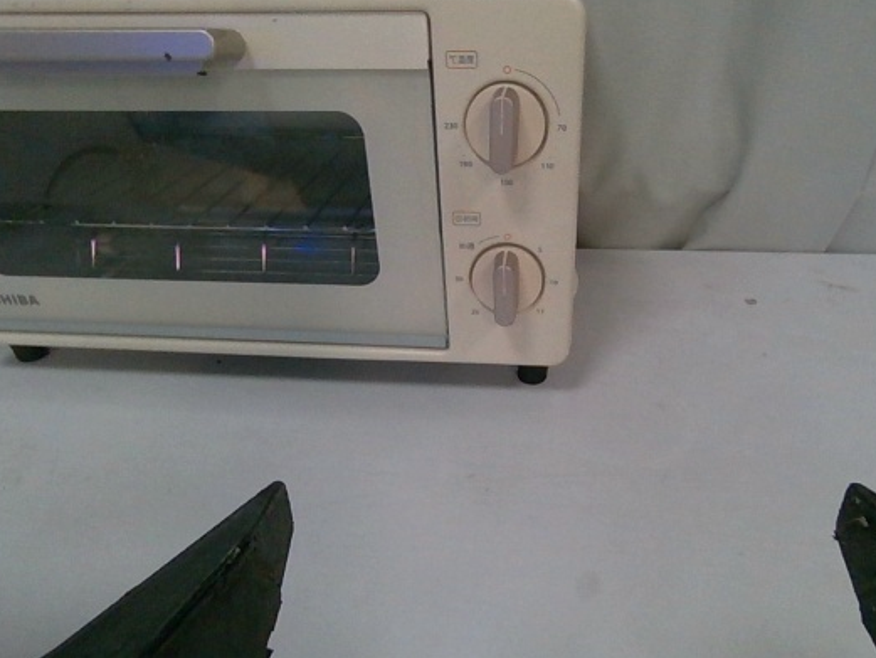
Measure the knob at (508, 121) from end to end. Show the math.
Real span ≈ 3.5 cm
Edges: (476, 153), (536, 94)
Span in the image = √((536 − 476)² + (153 − 94)²) = 84 px
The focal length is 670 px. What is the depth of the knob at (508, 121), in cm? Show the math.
Distance = focal length × real span ÷ span in the image = 670 × 3.5 ÷ 84 = 27.9 cm
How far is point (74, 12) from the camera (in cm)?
27.7
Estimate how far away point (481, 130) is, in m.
0.289
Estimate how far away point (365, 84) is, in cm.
28.5
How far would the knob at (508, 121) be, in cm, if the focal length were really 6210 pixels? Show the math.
Distance = focal length × real span ÷ span in the image = 6210 × 3.5 ÷ 84 = 258.8 cm
